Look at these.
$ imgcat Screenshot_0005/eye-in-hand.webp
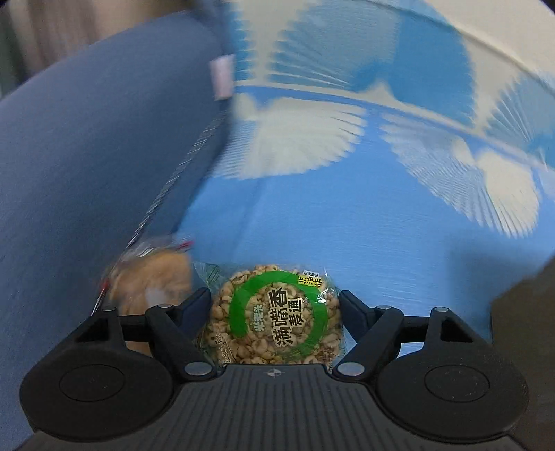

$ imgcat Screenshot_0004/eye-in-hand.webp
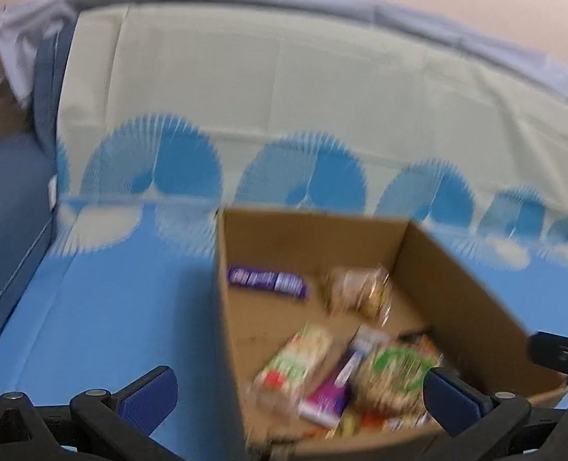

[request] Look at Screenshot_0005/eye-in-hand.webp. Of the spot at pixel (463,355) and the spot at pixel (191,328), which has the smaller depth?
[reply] The spot at pixel (463,355), it seems.
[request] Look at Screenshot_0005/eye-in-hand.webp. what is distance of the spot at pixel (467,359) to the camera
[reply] It's roughly 4.9 cm from the lens.
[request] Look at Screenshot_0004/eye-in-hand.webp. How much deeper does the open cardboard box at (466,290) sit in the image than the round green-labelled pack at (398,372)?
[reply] The gap is 7.9 cm.
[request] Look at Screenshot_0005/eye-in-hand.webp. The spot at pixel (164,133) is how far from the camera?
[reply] Looks like 19.0 cm.
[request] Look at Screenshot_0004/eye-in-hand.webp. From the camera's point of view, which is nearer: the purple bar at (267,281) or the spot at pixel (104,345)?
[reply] Should be the spot at pixel (104,345).
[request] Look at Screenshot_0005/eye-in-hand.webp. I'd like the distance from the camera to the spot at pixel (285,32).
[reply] That's 25.3 cm.
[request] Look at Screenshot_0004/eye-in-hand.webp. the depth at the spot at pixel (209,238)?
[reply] The depth is 67.7 cm.
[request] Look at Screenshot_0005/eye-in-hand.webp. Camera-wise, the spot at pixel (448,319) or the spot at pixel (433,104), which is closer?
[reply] The spot at pixel (448,319) is nearer.
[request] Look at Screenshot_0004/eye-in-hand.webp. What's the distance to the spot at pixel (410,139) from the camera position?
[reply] Roughly 79.5 cm.
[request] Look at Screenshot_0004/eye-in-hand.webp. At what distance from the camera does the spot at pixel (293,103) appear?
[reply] Roughly 72.5 cm from the viewpoint.
